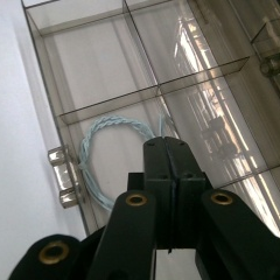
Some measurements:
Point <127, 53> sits 18.7 cm from the camera.
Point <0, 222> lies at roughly 15.3 cm from the camera.
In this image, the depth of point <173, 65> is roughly 18.7 cm.
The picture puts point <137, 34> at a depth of 19.1 cm.
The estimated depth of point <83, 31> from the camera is 18.9 cm.
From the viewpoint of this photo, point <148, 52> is 18.8 cm away.
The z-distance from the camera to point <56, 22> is 18.9 cm.
